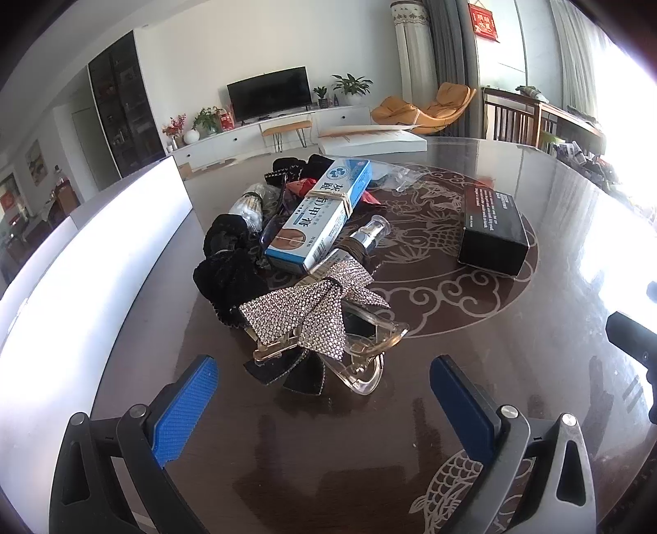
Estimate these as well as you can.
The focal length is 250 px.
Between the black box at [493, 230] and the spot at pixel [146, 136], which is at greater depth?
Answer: spot at pixel [146, 136]
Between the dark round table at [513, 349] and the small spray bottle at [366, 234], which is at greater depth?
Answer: small spray bottle
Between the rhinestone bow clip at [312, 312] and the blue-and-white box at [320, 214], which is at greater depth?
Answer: blue-and-white box
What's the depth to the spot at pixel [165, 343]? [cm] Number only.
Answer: 17.8
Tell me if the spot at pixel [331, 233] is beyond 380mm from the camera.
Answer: no
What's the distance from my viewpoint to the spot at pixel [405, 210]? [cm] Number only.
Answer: 26.3
